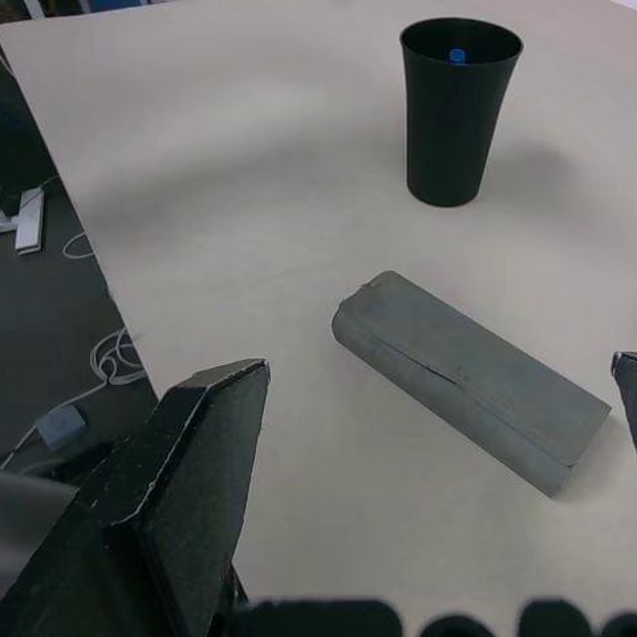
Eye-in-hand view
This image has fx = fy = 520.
Find the true width of the grey case.
5.2 centimeters.

How much distance separates the camera from the grey case?
24.9 centimeters.

How long is the grey case, as best you can tell?
14.7 centimeters.

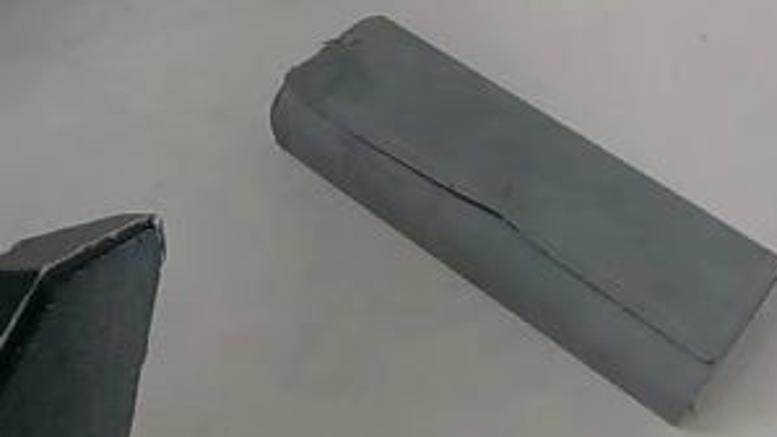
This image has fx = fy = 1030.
How much distance separates the camera from the grey case?
27.0 centimeters.

